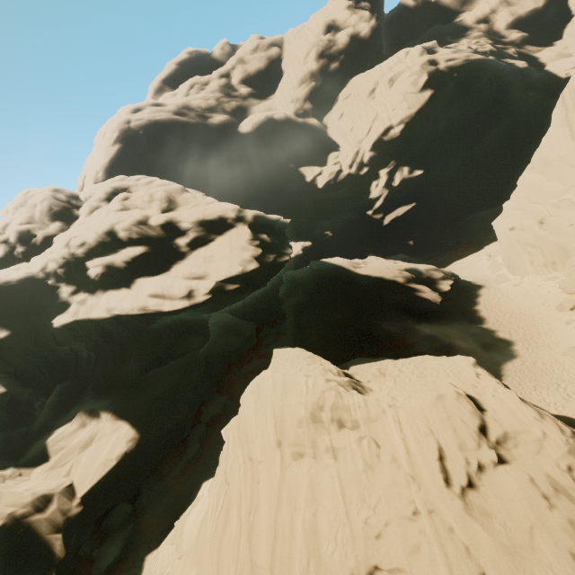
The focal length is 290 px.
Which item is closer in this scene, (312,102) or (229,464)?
(229,464)

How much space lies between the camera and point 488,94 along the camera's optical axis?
5603 cm

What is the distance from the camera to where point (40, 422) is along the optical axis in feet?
74.3

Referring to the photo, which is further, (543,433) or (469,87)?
(469,87)

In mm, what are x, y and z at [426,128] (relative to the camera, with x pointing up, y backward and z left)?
(31080, -56031, -27053)

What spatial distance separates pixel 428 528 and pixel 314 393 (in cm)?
620

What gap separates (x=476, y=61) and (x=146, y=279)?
69886 millimetres

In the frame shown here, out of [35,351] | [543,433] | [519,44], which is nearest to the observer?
[543,433]

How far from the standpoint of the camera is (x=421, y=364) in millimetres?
17766

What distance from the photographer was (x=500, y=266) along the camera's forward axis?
3631cm

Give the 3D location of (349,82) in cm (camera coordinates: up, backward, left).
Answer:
(4807, -6731, -1441)

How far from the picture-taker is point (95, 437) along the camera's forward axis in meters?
21.2

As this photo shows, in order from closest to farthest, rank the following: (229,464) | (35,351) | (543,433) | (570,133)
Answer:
1. (543,433)
2. (229,464)
3. (35,351)
4. (570,133)

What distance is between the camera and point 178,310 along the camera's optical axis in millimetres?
22062

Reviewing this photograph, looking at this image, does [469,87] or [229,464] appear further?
[469,87]

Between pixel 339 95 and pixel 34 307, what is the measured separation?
71160 mm

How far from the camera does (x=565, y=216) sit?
27.6 metres

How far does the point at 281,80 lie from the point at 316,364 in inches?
3248

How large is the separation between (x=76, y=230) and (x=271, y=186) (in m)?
45.3

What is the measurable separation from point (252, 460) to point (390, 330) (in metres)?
20.5

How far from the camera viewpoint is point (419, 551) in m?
8.21

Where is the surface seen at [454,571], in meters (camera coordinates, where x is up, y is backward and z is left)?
(-7.63, -7.72, -4.47)

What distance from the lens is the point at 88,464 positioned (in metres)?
19.2
